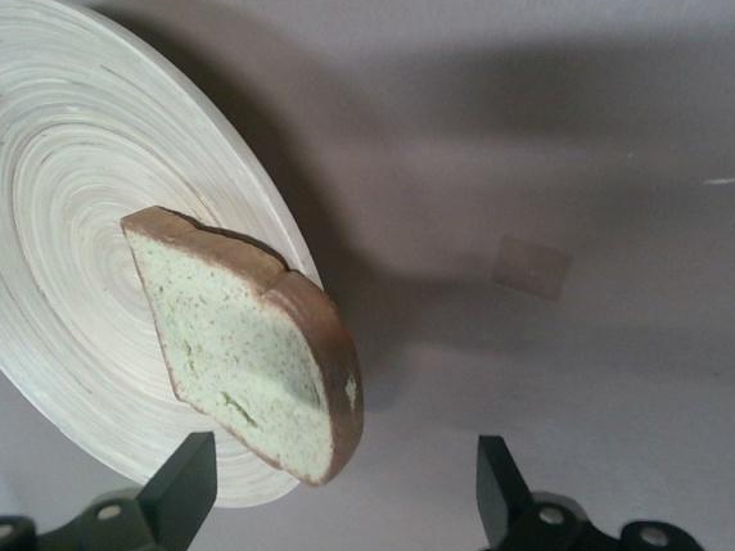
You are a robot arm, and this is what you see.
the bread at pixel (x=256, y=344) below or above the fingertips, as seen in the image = above
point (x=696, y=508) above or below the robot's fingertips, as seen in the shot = below
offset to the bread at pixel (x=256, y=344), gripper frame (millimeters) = left: 42; up: 23; forward: 49
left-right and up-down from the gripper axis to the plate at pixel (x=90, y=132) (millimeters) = left: 135; up: 118
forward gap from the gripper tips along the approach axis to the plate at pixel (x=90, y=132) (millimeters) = 98
